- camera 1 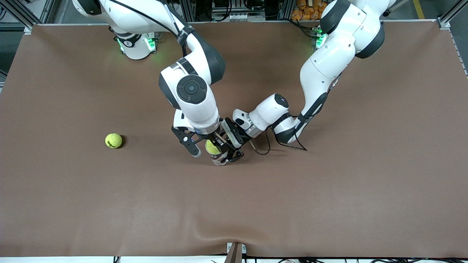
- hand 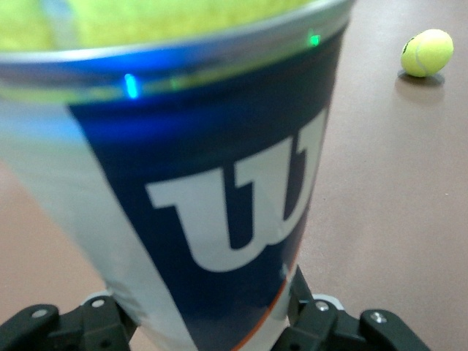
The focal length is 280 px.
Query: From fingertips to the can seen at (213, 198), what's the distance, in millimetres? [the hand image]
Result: 119 mm
